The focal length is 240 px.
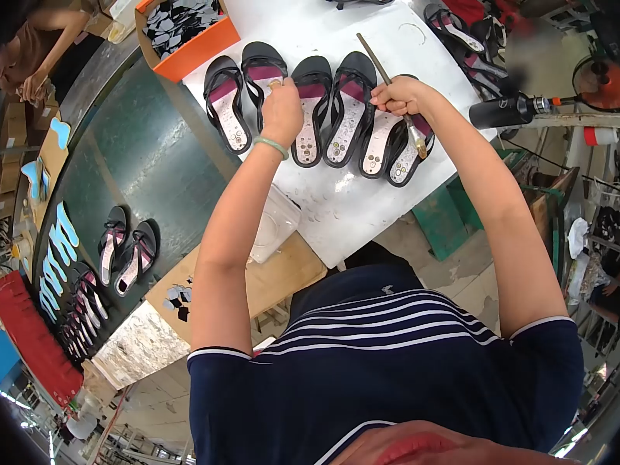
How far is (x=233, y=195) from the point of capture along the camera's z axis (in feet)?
0.988

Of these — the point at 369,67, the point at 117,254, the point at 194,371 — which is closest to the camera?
the point at 194,371

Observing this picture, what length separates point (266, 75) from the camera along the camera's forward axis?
0.426 meters

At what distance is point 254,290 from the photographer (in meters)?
0.578

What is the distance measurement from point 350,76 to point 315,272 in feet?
1.464

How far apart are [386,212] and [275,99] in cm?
34.4

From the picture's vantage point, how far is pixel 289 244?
21.32 inches

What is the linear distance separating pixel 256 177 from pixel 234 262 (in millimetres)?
118

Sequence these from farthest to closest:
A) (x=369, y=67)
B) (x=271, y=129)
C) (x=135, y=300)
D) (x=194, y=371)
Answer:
(x=135, y=300) → (x=369, y=67) → (x=271, y=129) → (x=194, y=371)

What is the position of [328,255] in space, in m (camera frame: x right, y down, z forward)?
(0.041, 0.053, 0.548)

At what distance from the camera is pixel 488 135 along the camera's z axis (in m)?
0.485

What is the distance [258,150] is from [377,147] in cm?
24.4

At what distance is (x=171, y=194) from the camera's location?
21.34 inches

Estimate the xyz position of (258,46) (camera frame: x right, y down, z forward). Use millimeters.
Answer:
(-122, -411, 400)

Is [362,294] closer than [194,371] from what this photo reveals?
No

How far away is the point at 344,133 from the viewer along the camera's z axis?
0.424 meters

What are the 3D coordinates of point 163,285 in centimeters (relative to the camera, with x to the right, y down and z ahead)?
(-41.8, 15.6, 57.2)

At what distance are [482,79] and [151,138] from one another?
3.012ft

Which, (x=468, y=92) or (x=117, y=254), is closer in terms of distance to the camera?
(x=468, y=92)

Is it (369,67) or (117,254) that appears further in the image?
(117,254)

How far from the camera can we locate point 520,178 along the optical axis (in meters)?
0.730

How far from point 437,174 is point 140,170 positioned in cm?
78.3

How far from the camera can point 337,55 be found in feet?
1.380
